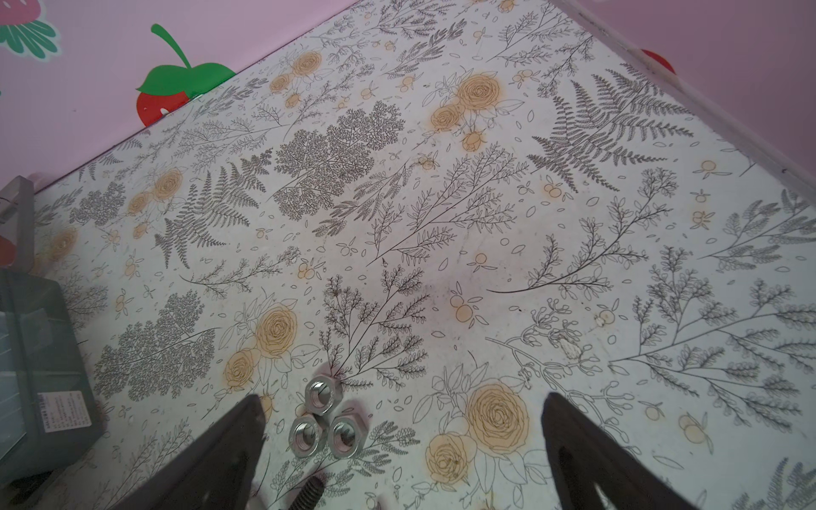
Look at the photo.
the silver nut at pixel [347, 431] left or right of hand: Left
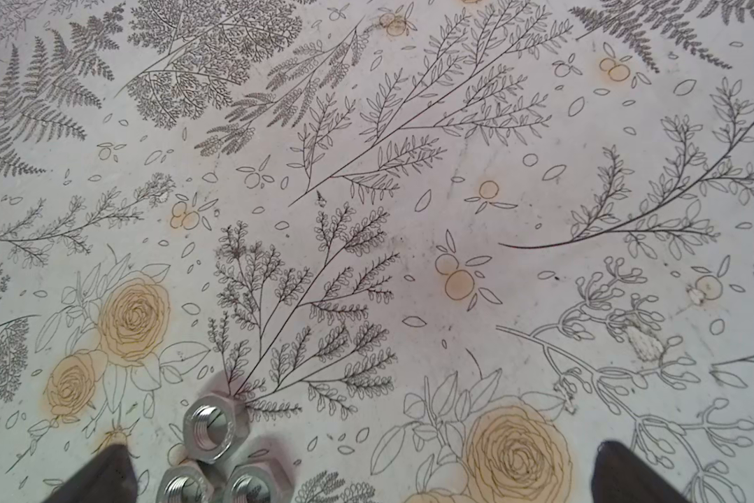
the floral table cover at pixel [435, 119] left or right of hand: Right
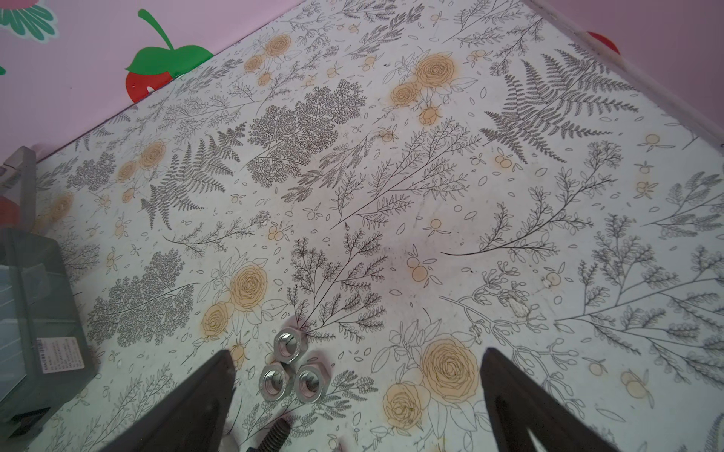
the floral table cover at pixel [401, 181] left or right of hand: Right
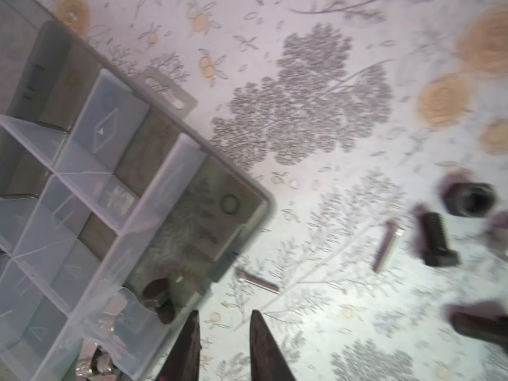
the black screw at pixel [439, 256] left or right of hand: Right
